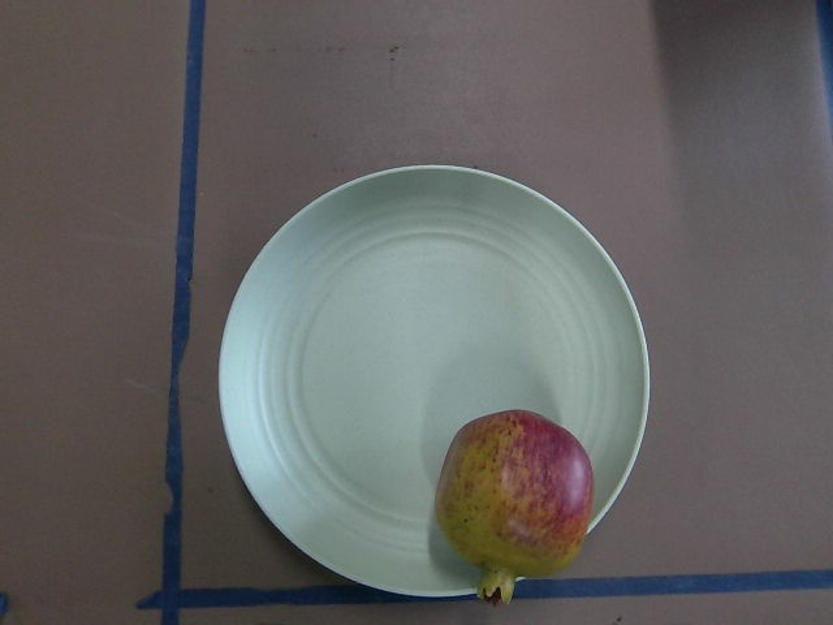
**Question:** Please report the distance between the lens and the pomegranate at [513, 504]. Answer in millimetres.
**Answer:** Approx. 262 millimetres.

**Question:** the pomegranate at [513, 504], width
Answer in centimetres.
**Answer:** Approx. 8 centimetres.

